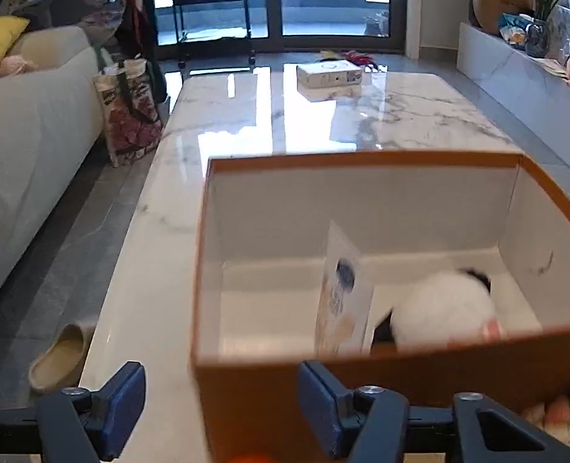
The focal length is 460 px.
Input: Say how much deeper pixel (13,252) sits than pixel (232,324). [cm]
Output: 46.3 centimetres.
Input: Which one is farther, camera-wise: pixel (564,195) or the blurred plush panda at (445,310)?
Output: Pixel (564,195).
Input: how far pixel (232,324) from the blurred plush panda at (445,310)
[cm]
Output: 17.1 centimetres.
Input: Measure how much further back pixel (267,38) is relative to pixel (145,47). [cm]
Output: 83.1 centimetres.
